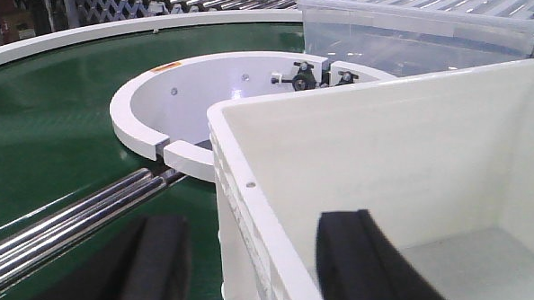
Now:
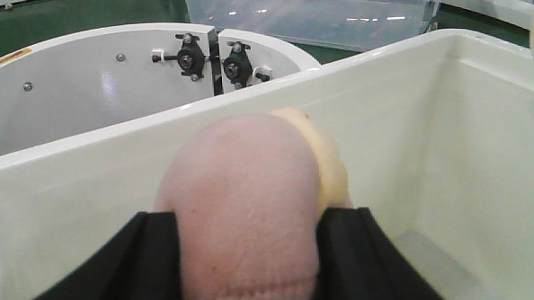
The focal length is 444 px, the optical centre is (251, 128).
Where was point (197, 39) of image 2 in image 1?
[312, 67]
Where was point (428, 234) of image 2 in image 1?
[509, 227]
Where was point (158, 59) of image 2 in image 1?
[276, 81]
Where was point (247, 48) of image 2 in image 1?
[355, 78]
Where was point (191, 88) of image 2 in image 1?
hidden
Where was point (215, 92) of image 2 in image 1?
hidden
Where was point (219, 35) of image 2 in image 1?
[332, 65]
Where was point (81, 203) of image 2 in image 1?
[269, 137]
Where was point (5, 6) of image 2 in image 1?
[153, 30]
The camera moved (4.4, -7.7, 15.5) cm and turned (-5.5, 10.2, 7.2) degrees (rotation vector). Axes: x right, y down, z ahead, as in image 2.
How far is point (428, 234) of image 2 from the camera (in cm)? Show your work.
In image 1: (509, 227)
Lens distortion: small
Without the rotation = (509, 227) rotated by (5.5, -10.2, -7.2) degrees = (416, 152)
Disparity in y = 152 - 234 = -82 px
Pixels from centre = 152 - 128 = 24 px
Depth = (focal length × move down - pixels from centre × move ahead) / disparity = (444 × (-7.7) - 24 × 15.5) / (-82) = (-3418.8 - 372) / (-82) = -3790.8 / (-82) = 46.2 cm
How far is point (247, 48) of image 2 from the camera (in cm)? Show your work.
In image 1: (355, 78)
Lens distortion: small
Without the rotation = (355, 78) rotated by (5.5, -10.2, -7.2) degrees = (266, 28)
Disparity in y = 28 - 48 = -20 px
Pixels from centre = 28 - 128 = -100 px
Depth = (focal length × move down - pixels from centre × move ahead) / disparity = (444 × (-7.7) - (-100) × 15.5) / (-20) = (-3418.8 - (-1550)) / (-20) = -1868.8 / (-20) = 93.4 cm
